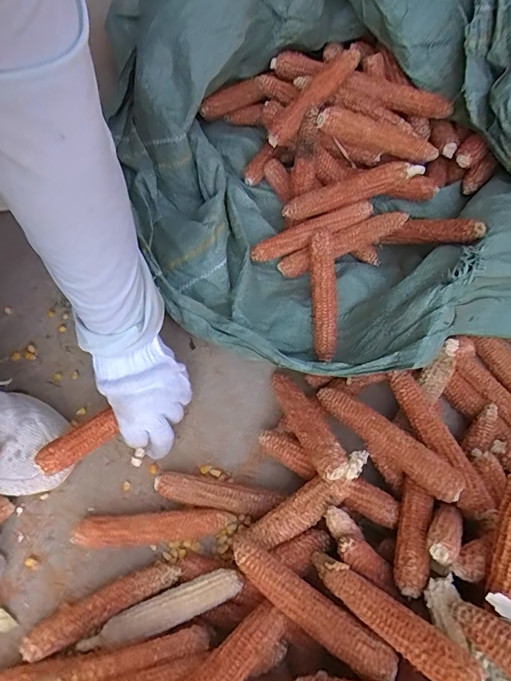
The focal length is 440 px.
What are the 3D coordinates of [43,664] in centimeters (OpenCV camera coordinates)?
(-20.2, 30.9, 42.3)

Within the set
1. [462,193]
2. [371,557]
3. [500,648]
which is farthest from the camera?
[462,193]

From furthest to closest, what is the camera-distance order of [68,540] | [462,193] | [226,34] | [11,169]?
1. [462,193]
2. [226,34]
3. [68,540]
4. [11,169]

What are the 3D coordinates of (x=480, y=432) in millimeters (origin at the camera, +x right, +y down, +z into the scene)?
(253, 103, 499)

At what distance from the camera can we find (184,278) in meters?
0.585

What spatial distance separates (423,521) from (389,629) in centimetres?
10.2

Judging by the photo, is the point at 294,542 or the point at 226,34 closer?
the point at 294,542

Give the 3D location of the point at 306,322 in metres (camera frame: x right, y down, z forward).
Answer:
(0.063, -0.023, 0.551)

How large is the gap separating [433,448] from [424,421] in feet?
0.092

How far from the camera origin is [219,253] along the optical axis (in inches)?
22.51

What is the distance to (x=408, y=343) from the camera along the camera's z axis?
462mm

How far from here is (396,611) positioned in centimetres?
35.1

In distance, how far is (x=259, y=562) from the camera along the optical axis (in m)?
0.398

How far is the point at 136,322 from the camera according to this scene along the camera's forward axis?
42.1 centimetres

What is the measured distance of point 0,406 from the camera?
470 mm

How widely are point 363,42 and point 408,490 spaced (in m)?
0.654

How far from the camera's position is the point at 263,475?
20.17 inches

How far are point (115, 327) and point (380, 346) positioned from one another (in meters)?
0.285

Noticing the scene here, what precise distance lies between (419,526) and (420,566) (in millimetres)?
34

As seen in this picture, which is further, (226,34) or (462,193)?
(462,193)

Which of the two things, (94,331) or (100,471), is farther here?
(100,471)

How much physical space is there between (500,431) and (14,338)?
597 millimetres

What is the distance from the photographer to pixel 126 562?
0.477 m
